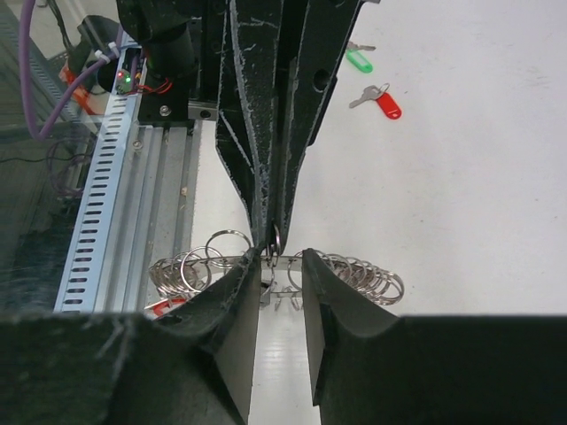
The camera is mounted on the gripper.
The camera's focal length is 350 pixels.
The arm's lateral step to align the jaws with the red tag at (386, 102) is 136 mm right.
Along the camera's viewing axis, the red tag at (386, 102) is 456 mm out.
